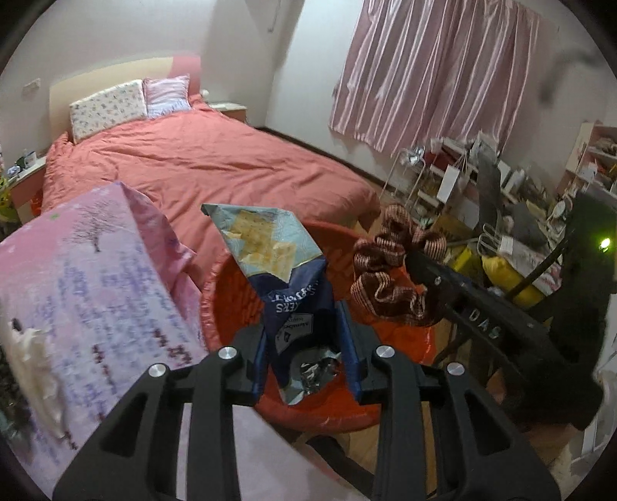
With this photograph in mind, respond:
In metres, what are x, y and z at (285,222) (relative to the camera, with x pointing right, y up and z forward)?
(-0.012, 0.016, 0.125)

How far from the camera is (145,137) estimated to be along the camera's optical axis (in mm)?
1088

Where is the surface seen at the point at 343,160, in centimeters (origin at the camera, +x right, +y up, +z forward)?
(39.0, 101.4, 244.9)

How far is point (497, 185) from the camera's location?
0.851 metres

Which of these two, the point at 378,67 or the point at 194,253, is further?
the point at 378,67

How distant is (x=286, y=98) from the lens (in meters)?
2.431

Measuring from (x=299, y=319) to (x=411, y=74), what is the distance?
2.357 metres

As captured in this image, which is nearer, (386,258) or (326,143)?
(386,258)

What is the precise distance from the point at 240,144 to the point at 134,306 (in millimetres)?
1194

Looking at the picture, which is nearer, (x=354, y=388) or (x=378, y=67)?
(x=354, y=388)

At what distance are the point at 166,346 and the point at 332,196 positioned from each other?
2.769ft

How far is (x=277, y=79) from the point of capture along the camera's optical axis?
2351 mm

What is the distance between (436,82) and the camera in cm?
146.9

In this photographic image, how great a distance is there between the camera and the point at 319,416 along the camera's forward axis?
165 millimetres

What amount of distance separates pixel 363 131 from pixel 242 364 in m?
2.479

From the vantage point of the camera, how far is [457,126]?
5.254 ft

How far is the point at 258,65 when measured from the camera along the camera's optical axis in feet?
6.789

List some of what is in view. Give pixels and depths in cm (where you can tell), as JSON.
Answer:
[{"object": "blue cracker bag", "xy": [278, 262], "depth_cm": 11.1}, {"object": "pink floral cloth", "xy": [96, 278]}, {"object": "white crumpled scrap", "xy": [34, 365]}]
